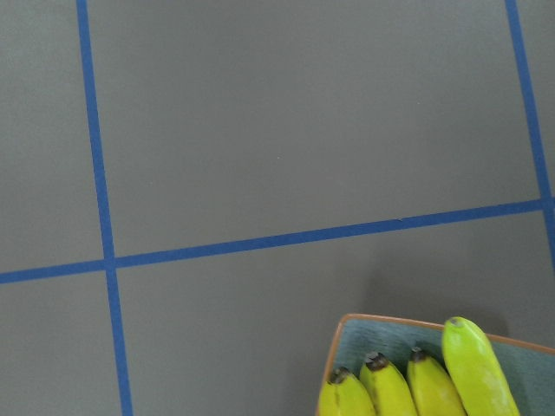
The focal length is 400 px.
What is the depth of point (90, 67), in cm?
38.3
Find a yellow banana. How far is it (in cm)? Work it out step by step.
Position in the image: (474, 370)
Edge pixels: (452, 380), (497, 361)
Size in pixels = √((497 - 452)² + (380 - 361)²) = 49 px
True size ≈ 3.3 cm
Distance from the camera = focal length × true size / size in pixels = 400 × 3.3 / 49 = 26.9 cm
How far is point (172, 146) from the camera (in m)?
0.377
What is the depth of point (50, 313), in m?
0.373
